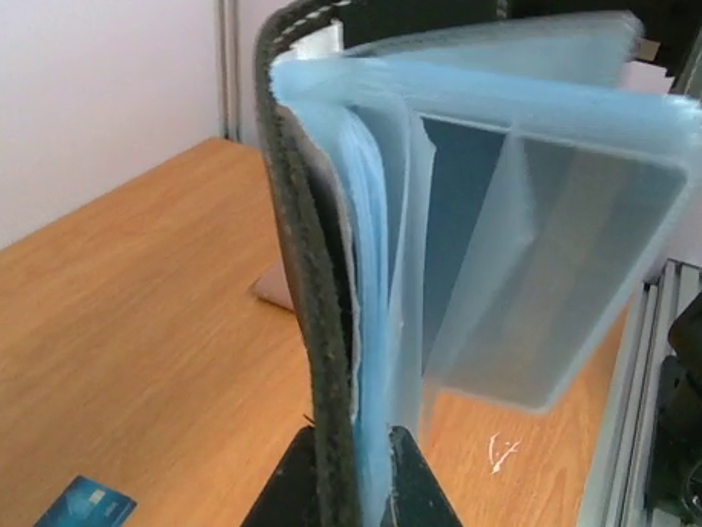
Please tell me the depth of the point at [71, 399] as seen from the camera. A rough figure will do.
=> Approximately 22 inches.
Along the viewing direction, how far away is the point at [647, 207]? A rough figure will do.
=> Approximately 4 inches.
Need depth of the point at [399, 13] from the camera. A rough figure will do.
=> Approximately 5 inches.
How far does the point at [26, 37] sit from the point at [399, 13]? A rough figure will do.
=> Approximately 28 inches.
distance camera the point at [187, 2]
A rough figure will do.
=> Approximately 34 inches.
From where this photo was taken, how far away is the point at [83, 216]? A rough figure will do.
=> Approximately 31 inches.
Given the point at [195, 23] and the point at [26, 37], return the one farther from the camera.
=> The point at [195, 23].
